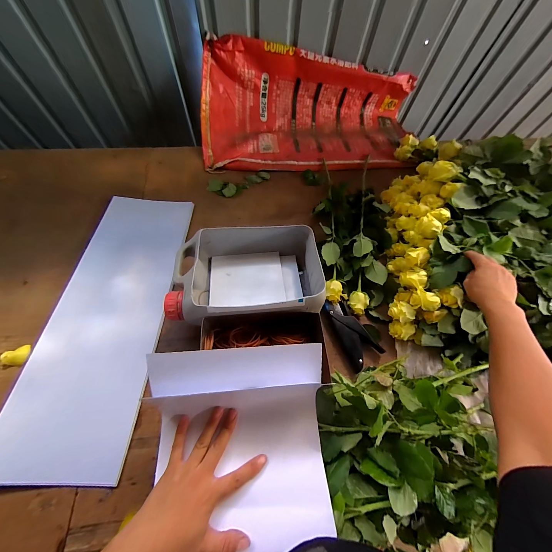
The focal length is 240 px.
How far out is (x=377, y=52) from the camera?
0.730 metres

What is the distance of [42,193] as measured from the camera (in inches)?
25.39

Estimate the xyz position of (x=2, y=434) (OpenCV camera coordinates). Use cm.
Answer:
(-43.9, 25.4, 38.2)

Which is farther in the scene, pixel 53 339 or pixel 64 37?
pixel 64 37

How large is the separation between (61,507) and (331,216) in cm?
75.2

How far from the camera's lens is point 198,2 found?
1.928 ft

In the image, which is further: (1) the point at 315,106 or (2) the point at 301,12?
(1) the point at 315,106

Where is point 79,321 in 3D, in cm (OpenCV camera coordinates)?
(-38.2, 8.8, 46.4)

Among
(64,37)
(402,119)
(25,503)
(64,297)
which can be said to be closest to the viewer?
(25,503)

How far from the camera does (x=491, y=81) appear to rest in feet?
2.854

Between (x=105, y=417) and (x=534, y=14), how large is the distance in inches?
61.66

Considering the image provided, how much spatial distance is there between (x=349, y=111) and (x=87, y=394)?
1.102 m

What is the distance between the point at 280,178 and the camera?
2.347 feet

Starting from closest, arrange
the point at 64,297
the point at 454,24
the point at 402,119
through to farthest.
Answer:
the point at 64,297
the point at 454,24
the point at 402,119

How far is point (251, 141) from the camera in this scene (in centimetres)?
75.9

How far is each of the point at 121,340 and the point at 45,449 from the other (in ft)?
0.654

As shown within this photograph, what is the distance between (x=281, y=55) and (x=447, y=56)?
21.68 inches

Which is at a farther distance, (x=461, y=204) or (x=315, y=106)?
(x=315, y=106)

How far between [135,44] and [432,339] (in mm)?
1044

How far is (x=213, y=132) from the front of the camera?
743 mm

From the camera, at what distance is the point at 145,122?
835mm

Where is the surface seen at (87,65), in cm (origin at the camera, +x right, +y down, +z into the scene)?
(-54.2, -60.7, 68.7)

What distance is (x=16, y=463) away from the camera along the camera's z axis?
1.266 ft
